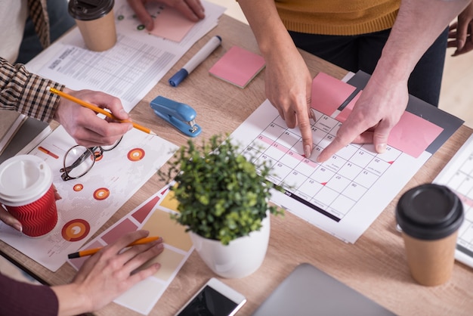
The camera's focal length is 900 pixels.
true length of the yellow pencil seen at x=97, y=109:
17.6 centimetres
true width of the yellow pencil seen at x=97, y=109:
0.7 centimetres
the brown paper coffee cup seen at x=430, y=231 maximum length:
12.8 centimetres
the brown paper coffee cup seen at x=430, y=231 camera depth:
110.1 centimetres
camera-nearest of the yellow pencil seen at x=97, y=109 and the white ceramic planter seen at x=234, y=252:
the white ceramic planter
